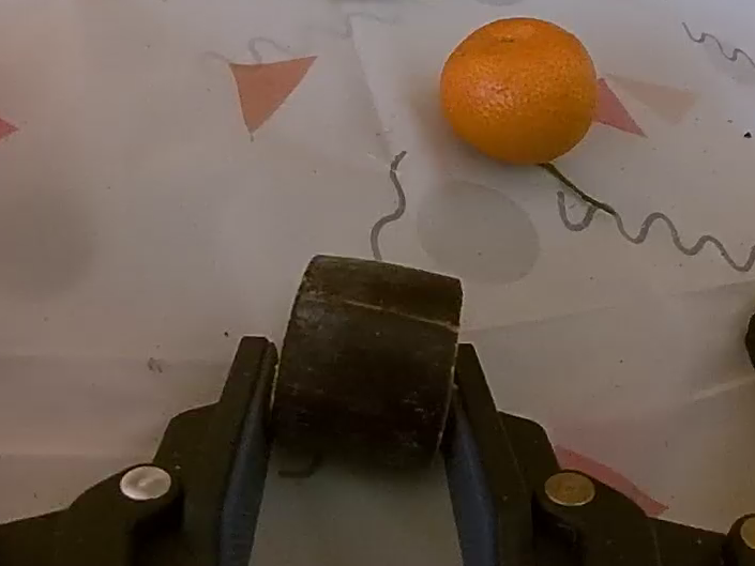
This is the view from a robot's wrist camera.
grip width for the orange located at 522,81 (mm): 39
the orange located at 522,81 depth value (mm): 151
